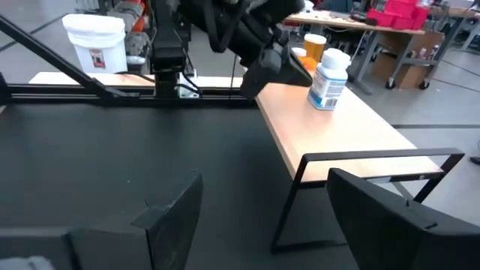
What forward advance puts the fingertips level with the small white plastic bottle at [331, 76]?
Roughly 28.0 cm ahead of the tips.

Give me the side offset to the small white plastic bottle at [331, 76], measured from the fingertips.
Approximately 12.5 cm to the right.

